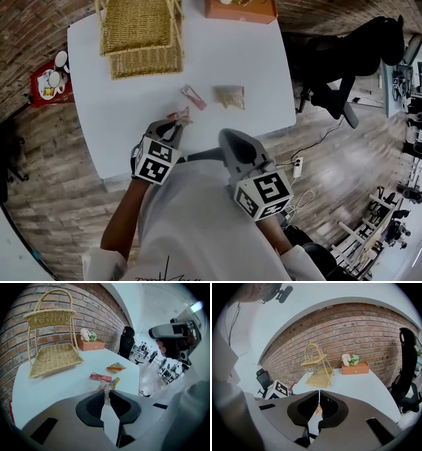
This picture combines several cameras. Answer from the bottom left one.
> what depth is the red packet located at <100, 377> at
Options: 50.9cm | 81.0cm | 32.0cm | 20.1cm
20.1cm
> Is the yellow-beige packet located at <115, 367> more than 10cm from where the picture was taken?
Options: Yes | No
Yes
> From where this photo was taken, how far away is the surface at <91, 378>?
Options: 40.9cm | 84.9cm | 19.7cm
19.7cm
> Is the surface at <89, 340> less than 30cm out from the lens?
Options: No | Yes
No
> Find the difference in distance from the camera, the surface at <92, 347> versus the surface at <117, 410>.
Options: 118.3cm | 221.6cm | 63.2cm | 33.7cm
33.7cm
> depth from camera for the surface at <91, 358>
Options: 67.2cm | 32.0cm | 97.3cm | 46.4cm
32.0cm
